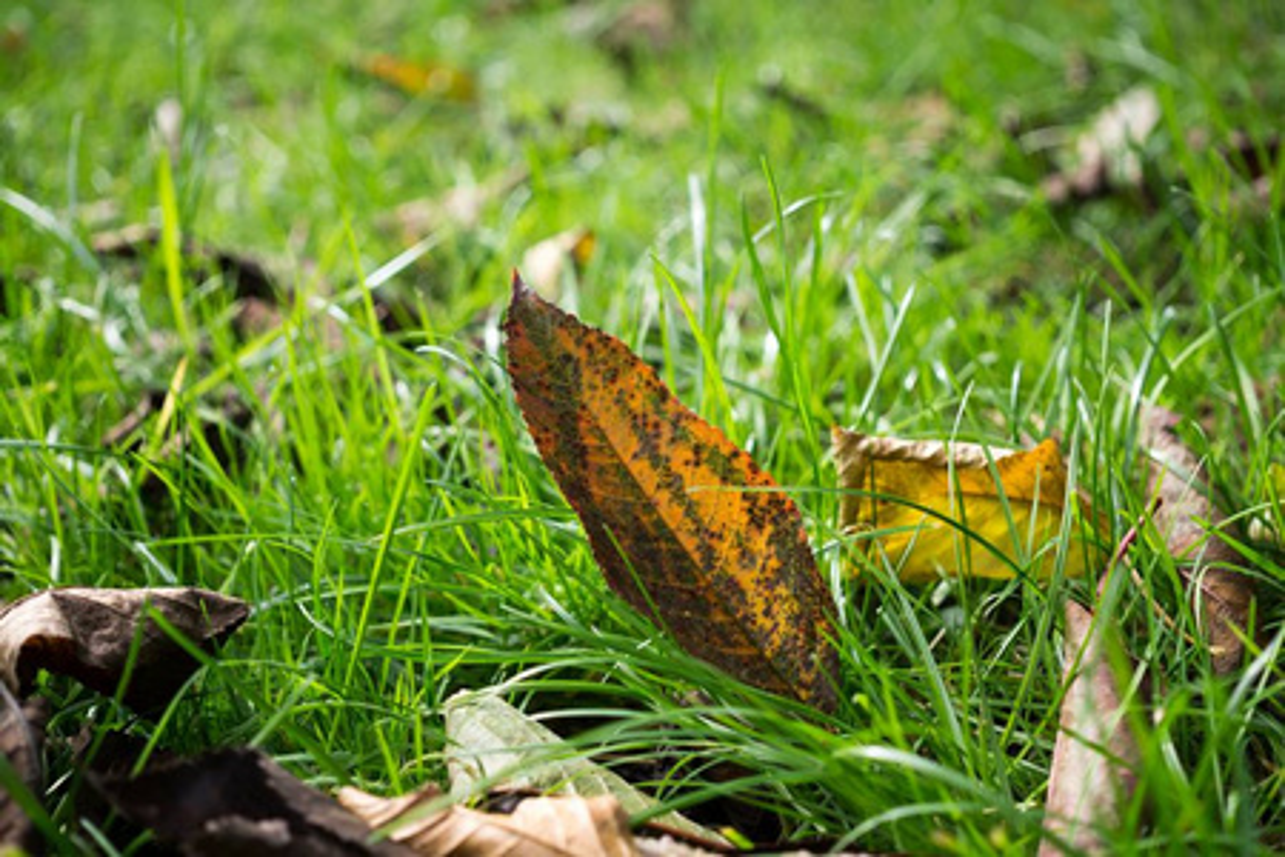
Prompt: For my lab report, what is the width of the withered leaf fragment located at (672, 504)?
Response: 1.2 in

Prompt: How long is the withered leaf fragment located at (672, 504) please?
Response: 3.4 in, roughly.

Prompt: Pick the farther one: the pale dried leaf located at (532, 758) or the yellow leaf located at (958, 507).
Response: The yellow leaf is the more distant one.

